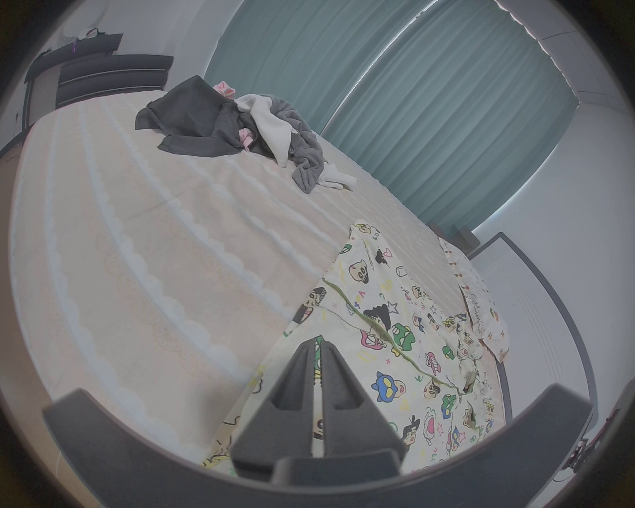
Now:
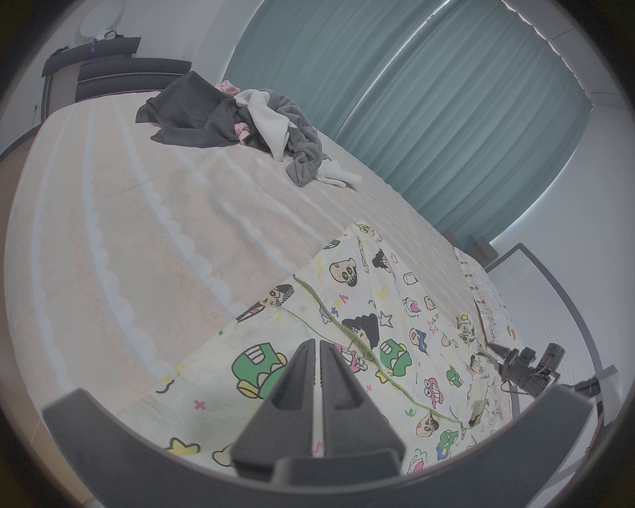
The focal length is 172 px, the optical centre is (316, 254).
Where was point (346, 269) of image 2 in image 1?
[360, 269]
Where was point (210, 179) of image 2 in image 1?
[231, 193]
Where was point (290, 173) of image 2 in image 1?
[297, 180]
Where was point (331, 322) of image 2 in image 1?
[355, 314]
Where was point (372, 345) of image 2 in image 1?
[387, 328]
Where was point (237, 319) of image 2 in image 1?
[294, 321]
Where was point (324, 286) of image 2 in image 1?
[347, 285]
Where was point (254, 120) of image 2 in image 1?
[258, 127]
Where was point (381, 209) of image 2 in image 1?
[374, 207]
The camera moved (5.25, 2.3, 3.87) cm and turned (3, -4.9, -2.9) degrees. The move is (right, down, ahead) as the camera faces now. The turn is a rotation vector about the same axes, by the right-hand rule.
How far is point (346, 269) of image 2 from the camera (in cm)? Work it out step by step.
Match in image 1: (360, 269)
Lens distortion: small
With the camera's turn undone = (360, 269) rotated by (-3, 4.9, 2.9) degrees = (375, 281)
Parallax in x = 375 - 346 = 29 px
Pixels from centre = 375 - 316 = 59 px
Depth = (focal length · move right - pixels from centre · move ahead) / parallax = (172 · 5.25 - 59 · 3.87) / 29 = (903 - 228.33) / 29 = 674.67 / 29 = 23.3 cm
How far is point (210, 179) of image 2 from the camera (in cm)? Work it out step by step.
Match in image 1: (231, 193)
Lens distortion: too large to triangulate
Depth ≈ 21.8 cm
